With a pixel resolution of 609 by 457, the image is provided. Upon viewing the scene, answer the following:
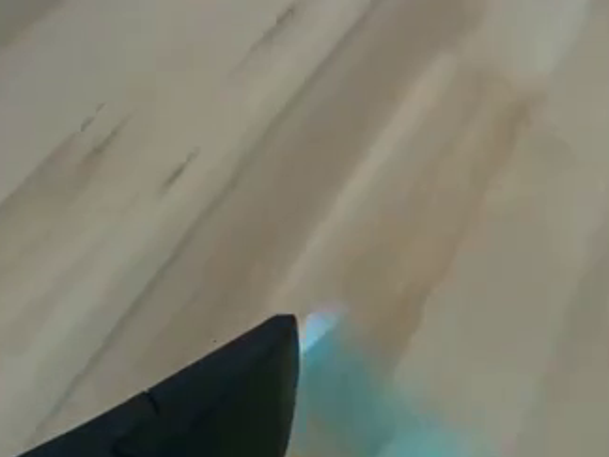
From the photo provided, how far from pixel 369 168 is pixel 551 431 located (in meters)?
0.106

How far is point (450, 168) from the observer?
21.6cm

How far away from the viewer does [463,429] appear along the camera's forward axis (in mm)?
174

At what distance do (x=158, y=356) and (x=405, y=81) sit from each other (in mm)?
134

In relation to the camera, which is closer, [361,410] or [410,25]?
[361,410]

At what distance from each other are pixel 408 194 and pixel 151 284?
0.089m

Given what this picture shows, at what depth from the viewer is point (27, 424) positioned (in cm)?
17.5

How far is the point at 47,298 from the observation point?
0.629ft

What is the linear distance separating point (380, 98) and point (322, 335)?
9.5cm

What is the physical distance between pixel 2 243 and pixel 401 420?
131mm

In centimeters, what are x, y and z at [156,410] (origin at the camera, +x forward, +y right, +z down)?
(7.2, -1.6, 2.1)

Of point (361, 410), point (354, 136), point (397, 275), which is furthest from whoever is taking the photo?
point (354, 136)

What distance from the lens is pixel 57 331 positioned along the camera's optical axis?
18.7 cm

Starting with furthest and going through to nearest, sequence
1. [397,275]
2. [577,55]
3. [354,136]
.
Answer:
[577,55]
[354,136]
[397,275]

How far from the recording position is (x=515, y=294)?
0.636 feet

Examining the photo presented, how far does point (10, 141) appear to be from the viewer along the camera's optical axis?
21.7cm

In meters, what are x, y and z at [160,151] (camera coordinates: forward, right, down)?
(0.216, -0.047, -0.026)

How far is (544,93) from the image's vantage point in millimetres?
235

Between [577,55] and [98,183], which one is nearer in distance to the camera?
[98,183]

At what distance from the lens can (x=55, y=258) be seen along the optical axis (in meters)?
0.198

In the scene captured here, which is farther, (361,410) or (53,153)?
(53,153)

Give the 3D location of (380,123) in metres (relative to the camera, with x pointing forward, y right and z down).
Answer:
(0.225, 0.029, -0.039)

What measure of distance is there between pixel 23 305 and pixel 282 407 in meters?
0.121
